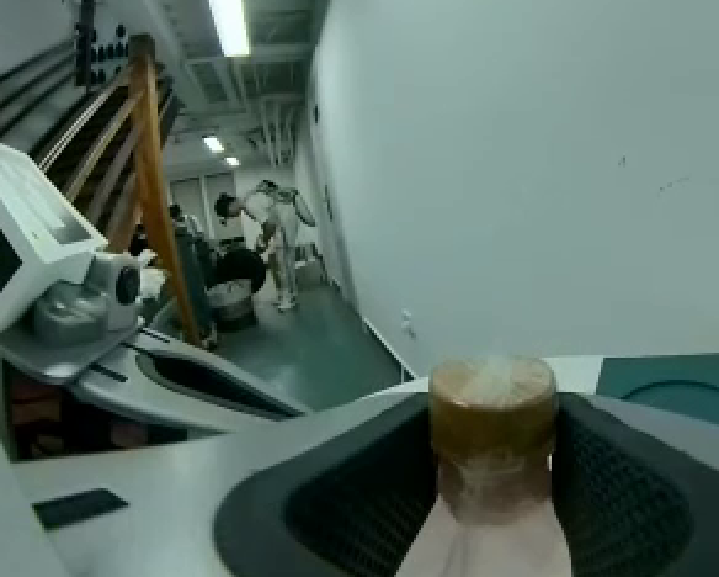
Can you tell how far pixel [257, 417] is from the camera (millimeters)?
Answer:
Somewhere near 159 mm.
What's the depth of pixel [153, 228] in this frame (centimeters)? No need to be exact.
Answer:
Roughly 273 cm.
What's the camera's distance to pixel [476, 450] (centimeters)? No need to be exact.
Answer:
Depth: 10 cm.
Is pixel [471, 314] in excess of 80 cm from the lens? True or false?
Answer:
True.
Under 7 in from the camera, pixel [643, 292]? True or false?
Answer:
False.
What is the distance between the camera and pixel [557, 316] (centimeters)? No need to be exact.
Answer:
Somewhere near 62 cm.
